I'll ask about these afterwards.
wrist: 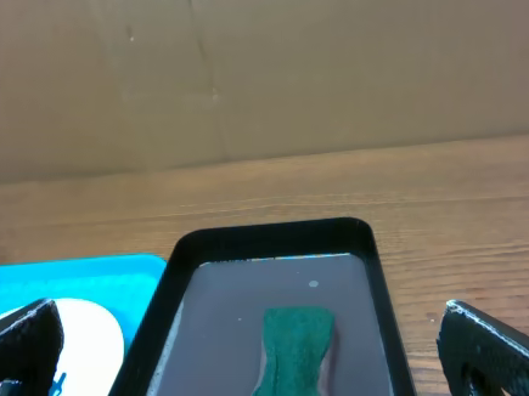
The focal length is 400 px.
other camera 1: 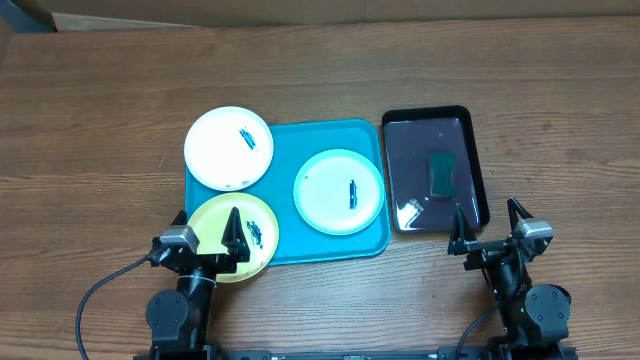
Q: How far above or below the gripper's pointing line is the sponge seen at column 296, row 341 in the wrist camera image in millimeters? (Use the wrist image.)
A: 149 mm down.
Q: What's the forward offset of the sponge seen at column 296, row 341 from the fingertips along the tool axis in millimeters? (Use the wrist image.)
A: 131 mm.
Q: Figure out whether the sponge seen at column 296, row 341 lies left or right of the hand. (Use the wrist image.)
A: Right.
